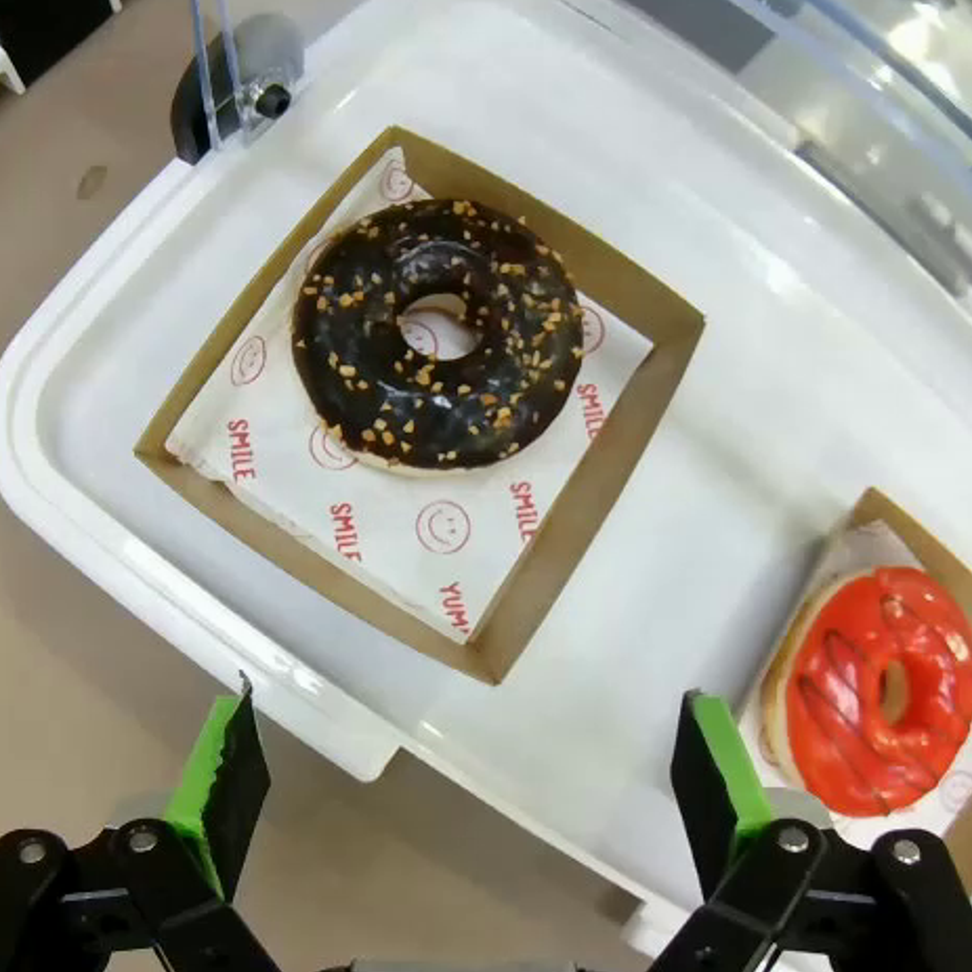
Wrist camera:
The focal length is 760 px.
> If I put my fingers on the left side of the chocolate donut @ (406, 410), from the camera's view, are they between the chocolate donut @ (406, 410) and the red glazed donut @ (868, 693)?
no
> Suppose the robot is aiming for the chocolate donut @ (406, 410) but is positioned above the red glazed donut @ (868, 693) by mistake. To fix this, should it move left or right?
left
